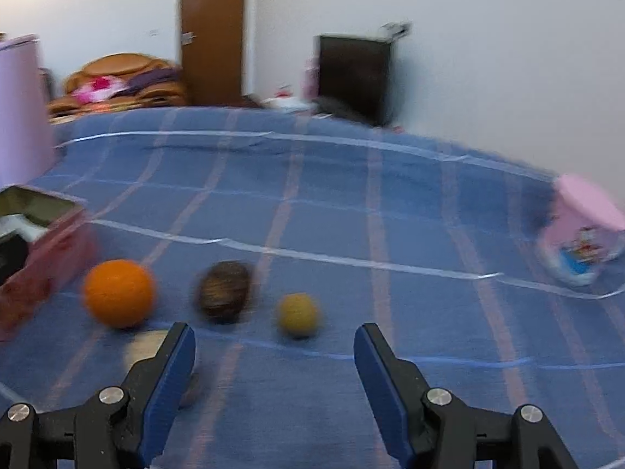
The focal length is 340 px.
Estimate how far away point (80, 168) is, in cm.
41.2
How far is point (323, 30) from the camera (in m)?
2.07
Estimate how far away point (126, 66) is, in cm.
315.6
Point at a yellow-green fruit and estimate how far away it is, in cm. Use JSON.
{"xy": [297, 310], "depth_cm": 19.3}
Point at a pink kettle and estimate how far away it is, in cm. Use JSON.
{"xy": [21, 131], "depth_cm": 35.4}
